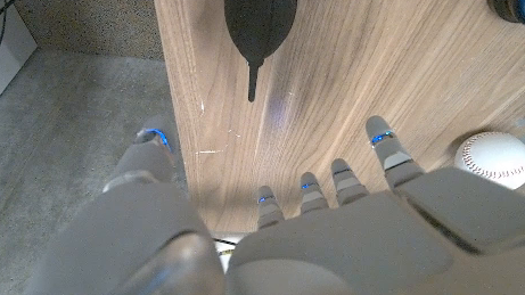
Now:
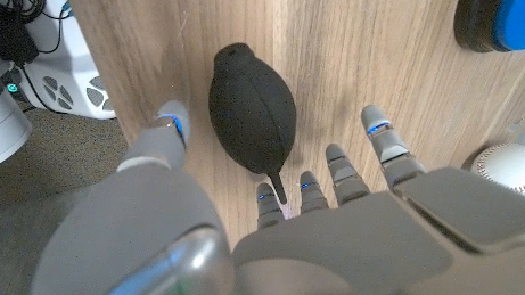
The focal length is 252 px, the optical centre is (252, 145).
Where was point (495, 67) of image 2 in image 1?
[522, 47]
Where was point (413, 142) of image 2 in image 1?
[410, 97]
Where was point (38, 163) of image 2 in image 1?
[83, 19]
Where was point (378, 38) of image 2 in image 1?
out of view
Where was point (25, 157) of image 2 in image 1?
[74, 9]
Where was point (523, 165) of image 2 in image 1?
[505, 154]
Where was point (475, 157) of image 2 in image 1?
[469, 136]
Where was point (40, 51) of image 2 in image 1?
out of view
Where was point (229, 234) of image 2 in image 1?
[223, 115]
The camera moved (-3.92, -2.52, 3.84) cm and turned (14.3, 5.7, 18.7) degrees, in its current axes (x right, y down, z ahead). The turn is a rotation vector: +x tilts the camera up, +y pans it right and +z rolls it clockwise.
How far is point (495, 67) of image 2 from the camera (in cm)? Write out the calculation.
In image 1: (522, 47)
Lens distortion: small, but non-square pixels can throw off triangulation
Depth ≈ 25.0 cm
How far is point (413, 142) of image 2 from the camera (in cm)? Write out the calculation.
In image 1: (410, 97)
Lens distortion: small
Corrected for the turn = (410, 97) rotated by (-14.3, -5.7, -18.7) degrees = (361, 120)
Disparity in x = 361 - 413 = -52 px
Pixels from centre = 361 - 252 = 109 px
Depth = (focal length × move right - pixels from centre × move ahead) / disparity = (252 × (-3.92) - 109 × 3.84) / (-52) = (-987.84 - 418.56) / (-52) = -1406.4 / (-52) = 27.0 cm
